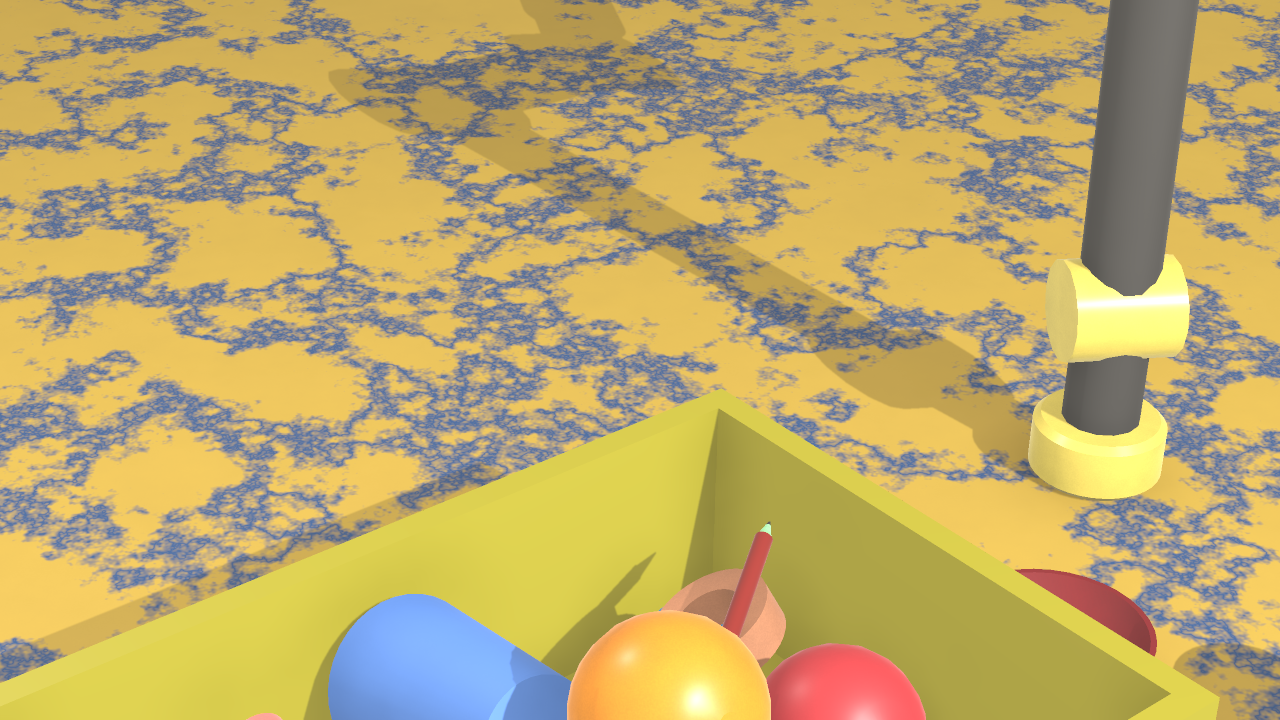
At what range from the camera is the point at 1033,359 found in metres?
1.324

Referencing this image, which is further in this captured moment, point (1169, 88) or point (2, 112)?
point (2, 112)

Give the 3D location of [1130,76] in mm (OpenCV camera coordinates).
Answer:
(245, -142, 1086)

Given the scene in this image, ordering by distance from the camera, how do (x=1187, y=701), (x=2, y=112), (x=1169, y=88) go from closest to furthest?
(x=1187, y=701)
(x=1169, y=88)
(x=2, y=112)

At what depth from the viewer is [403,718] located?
0.892 metres

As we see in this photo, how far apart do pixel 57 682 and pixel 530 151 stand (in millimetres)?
794

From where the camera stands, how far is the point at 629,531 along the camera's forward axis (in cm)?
103.2

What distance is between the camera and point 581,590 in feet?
3.369

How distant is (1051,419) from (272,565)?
429mm

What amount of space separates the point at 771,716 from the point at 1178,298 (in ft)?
1.272

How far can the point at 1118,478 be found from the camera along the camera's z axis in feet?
3.863

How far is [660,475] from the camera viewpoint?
40.54 inches

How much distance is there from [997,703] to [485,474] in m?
0.367

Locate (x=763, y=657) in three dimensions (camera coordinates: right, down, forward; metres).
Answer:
(0.054, 0.129, 0.942)

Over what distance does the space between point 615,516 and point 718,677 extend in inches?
8.41

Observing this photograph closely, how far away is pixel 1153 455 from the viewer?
1.181m

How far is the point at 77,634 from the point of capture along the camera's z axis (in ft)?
3.521

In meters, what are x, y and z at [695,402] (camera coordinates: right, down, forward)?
(0.027, 0.020, 1.041)

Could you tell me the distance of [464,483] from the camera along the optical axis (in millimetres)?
1196

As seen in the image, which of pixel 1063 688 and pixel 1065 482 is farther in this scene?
pixel 1065 482

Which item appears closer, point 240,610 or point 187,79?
point 240,610

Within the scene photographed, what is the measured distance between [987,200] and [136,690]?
32.20 inches

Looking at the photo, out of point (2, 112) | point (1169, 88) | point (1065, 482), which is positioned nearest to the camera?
point (1169, 88)
